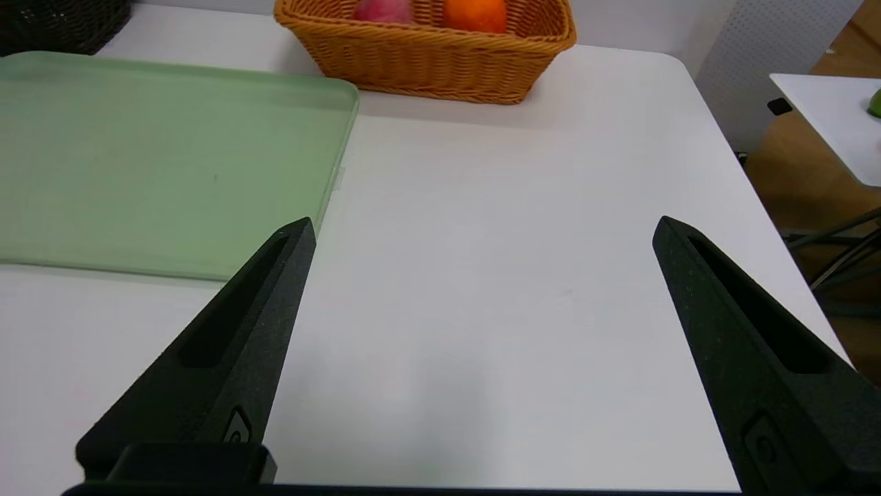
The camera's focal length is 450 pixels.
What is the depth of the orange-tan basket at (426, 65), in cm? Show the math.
Actual size: about 24.7 cm
Opposite edges: (308, 52), (560, 52)
Size in pixels = 560 - 308 = 252 px
Depth = focal length * actual size / size in pixels = 450 * 24.7 / 252 = 44.1 cm
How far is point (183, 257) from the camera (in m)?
0.333
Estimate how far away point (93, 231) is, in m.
0.342
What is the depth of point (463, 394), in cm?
28.1
